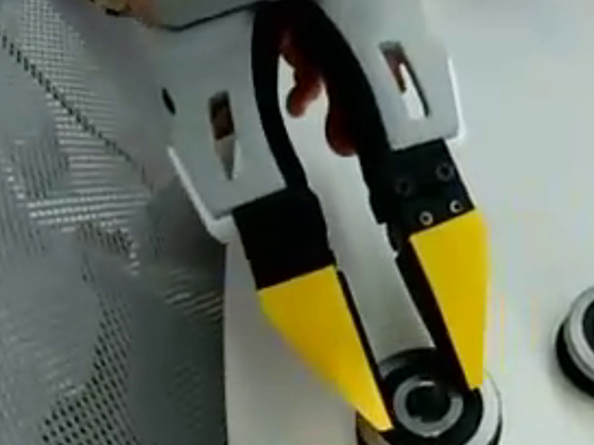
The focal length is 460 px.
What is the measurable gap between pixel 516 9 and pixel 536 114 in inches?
8.43

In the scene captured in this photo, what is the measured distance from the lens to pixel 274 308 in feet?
0.382

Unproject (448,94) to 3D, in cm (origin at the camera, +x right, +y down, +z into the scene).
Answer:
(4.1, -3.6, 11.9)

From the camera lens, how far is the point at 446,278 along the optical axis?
0.114 meters

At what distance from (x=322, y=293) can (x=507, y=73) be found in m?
0.242

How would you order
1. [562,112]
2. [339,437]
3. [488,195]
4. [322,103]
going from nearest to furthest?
[339,437] < [488,195] < [562,112] < [322,103]

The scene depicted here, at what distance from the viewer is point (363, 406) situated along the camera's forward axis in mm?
113

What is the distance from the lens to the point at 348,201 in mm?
213

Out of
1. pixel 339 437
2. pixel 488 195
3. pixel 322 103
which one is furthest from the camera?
pixel 322 103

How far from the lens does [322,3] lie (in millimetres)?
120

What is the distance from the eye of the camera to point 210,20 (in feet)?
0.389

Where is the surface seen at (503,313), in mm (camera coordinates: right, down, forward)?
(72, 33, 151)

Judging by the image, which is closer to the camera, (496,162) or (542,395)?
(542,395)

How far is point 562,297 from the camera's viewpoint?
0.147 metres

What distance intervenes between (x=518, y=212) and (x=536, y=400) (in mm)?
88

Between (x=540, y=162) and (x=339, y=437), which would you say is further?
(x=540, y=162)

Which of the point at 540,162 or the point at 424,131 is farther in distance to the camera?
the point at 540,162

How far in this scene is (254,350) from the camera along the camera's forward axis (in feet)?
0.549

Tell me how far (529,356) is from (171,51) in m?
0.146

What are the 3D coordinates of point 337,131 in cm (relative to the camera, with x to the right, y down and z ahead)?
(1.2, -2.9, 14.8)

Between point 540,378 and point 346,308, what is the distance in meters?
0.073

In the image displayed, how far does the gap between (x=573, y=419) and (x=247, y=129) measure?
0.129 meters

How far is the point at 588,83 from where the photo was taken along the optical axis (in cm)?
25.2
